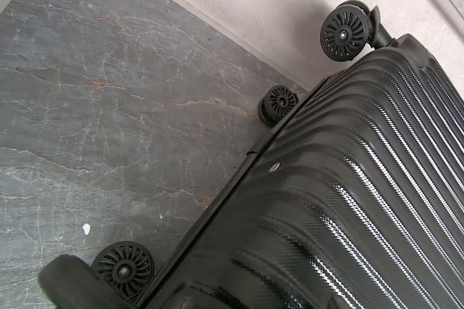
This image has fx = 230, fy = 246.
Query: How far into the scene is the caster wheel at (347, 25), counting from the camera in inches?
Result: 10.4 inches.
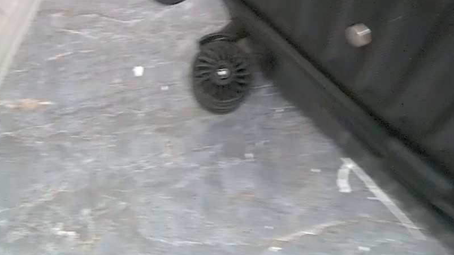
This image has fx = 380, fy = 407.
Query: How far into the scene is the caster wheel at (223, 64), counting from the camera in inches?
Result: 12.1 inches.
